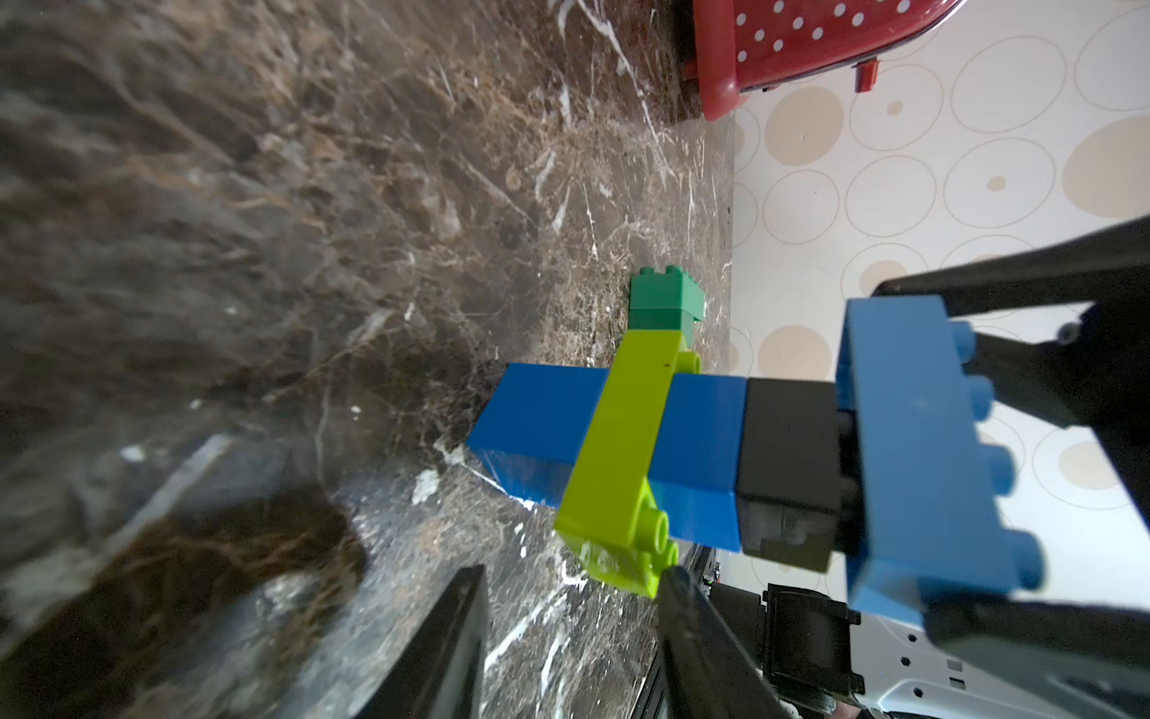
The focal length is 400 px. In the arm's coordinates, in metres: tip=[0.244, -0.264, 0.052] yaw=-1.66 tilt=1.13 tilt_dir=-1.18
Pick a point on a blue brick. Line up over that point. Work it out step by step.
Blue brick: at (541, 423)
Where the gripper would land: (438, 545)
Error right in the picture ≈ 0.017 m
Error up in the picture ≈ 0.033 m
Picture right, in the arm's axes = (cos(yaw), sin(yaw)) = (cos(-1.66), sin(-1.66)) = (-0.089, -0.996)
Picture up, in the arm's axes = (-sin(yaw), cos(yaw)) = (0.996, -0.089)
Move = error right × picture right + error up × picture up = 0.017 × (-0.089, -0.996) + 0.033 × (0.996, -0.089) = (0.031, -0.020) m
Target = tip + move = (0.244, -0.264) + (0.031, -0.020) = (0.275, -0.284) m
Distance to move = √(0.031² + (-0.020)²) = 0.037 m
Lined up before moving (within 0.02 m)? 0.037 ≥ 0.02, so no
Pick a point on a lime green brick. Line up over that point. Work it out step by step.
Lime green brick: at (622, 448)
Where the gripper would land: (438, 545)
Error right in the picture ≈ 0.011 m
Error up in the picture ≈ 0.029 m
Picture right, in the arm's axes = (cos(yaw), sin(yaw)) = (cos(-1.66), sin(-1.66)) = (-0.089, -0.996)
Picture up, in the arm's axes = (-sin(yaw), cos(yaw)) = (0.996, -0.089)
Move = error right × picture right + error up × picture up = 0.011 × (-0.089, -0.996) + 0.029 × (0.996, -0.089) = (0.028, -0.014) m
Target = tip + move = (0.244, -0.264) + (0.028, -0.014) = (0.272, -0.278) m
Distance to move = √(0.028² + (-0.014)²) = 0.031 m
Lined up before moving (within 0.02 m)? 0.031 ≥ 0.02, so no
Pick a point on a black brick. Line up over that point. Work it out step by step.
Black brick: at (786, 466)
Where the gripper would land: (438, 545)
Error right in the picture ≈ 0.013 m
Error up in the picture ≈ 0.029 m
Picture right, in the arm's axes = (cos(yaw), sin(yaw)) = (cos(-1.66), sin(-1.66)) = (-0.089, -0.996)
Picture up, in the arm's axes = (-sin(yaw), cos(yaw)) = (0.996, -0.089)
Move = error right × picture right + error up × picture up = 0.013 × (-0.089, -0.996) + 0.029 × (0.996, -0.089) = (0.028, -0.016) m
Target = tip + move = (0.244, -0.264) + (0.028, -0.016) = (0.272, -0.280) m
Distance to move = √(0.028² + (-0.016)²) = 0.032 m
Lined up before moving (within 0.02 m)? 0.032 ≥ 0.02, so no
